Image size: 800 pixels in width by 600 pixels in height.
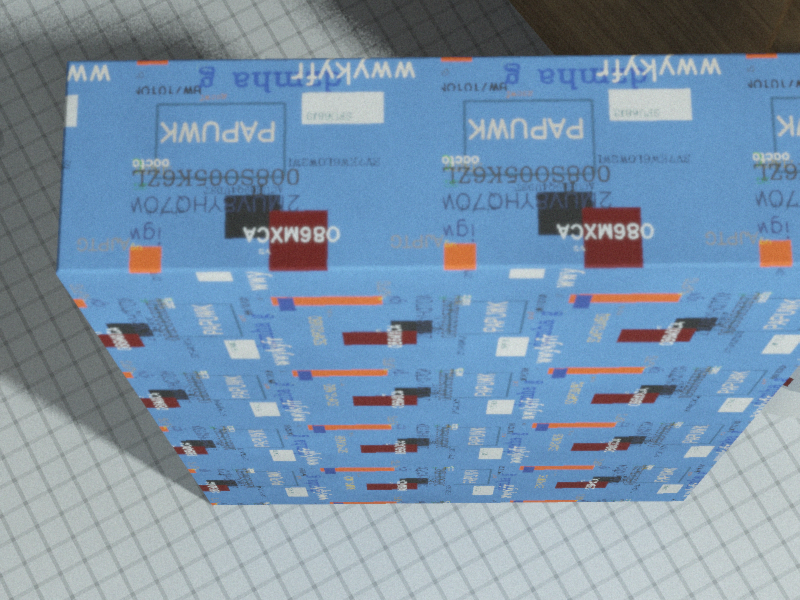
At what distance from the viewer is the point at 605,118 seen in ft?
1.30

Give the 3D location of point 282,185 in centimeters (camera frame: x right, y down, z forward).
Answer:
(-2.7, -2.6, 39.4)

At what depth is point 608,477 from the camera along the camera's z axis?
63.3 cm

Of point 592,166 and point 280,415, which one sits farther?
point 280,415

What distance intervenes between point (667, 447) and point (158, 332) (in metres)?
0.21

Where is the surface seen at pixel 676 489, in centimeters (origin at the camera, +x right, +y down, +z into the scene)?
(10.5, 7.2, 65.7)

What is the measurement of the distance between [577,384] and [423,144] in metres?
0.12

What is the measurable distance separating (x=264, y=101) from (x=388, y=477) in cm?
25.6

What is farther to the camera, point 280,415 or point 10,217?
point 10,217

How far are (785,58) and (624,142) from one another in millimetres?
43

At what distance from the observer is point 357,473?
2.040 ft

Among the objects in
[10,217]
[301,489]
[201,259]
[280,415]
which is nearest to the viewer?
[201,259]

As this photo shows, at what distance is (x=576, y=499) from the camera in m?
0.68

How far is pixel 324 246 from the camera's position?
0.39m

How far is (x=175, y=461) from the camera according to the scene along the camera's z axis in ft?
2.26

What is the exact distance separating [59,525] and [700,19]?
31.3 cm

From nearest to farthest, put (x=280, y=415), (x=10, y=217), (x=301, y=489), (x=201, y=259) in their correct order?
(x=201, y=259)
(x=280, y=415)
(x=301, y=489)
(x=10, y=217)

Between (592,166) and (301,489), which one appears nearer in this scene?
(592,166)

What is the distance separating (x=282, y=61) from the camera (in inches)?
15.84

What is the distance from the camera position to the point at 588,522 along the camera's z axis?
0.68 m

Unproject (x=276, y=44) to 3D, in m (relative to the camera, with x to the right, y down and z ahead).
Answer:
(-0.053, -0.109, 0.740)

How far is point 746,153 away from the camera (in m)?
0.40

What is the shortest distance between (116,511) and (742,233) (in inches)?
14.31
